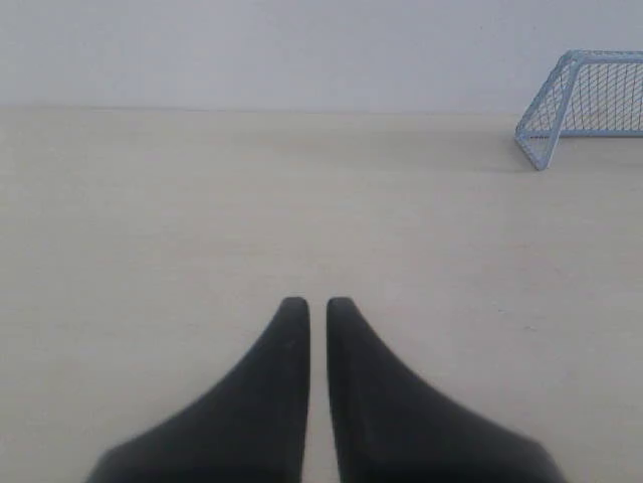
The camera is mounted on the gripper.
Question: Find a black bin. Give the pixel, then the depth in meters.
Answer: This photo doesn't show any black bin.

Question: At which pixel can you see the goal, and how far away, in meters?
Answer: [588, 104], 0.593 metres

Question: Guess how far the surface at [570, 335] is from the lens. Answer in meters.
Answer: Roughly 0.351 metres.

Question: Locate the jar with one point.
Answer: No jar in view, so I can't say.

